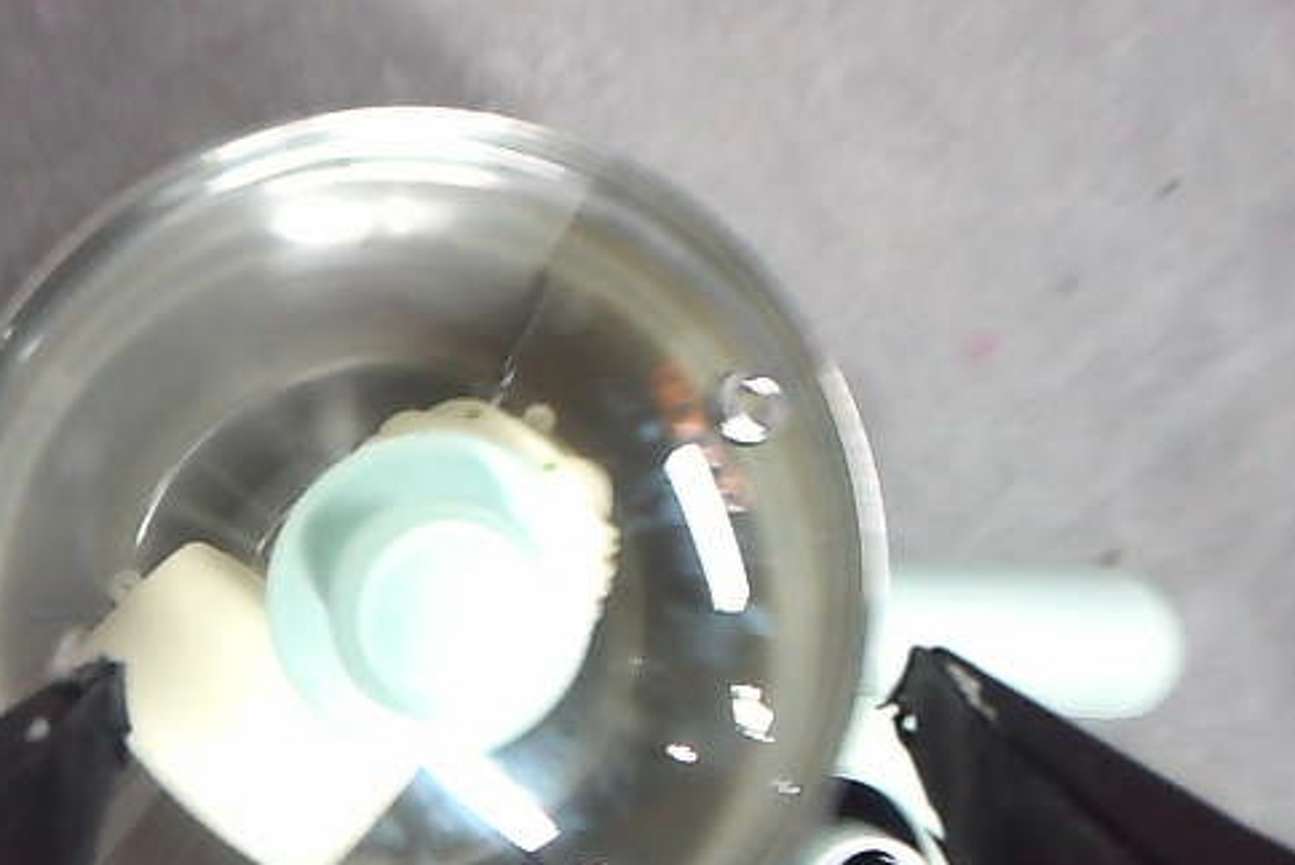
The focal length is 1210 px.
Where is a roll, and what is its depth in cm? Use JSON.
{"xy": [220, 711], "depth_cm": 20.9}
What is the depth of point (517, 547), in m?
0.166
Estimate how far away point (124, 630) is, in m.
0.215
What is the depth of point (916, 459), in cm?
37.7
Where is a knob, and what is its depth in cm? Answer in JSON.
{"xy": [448, 587], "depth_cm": 16.2}
